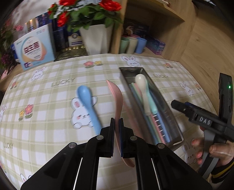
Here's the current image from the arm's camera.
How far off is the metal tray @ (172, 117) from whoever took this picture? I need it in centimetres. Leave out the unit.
19.8
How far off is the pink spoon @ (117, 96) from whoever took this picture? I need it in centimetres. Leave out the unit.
13.5
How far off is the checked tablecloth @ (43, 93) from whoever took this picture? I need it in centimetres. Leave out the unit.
23.4
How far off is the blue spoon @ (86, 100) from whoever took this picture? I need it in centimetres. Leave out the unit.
22.8
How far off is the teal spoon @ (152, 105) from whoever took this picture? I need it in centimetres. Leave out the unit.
23.9
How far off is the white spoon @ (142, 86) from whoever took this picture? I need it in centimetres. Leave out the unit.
27.4
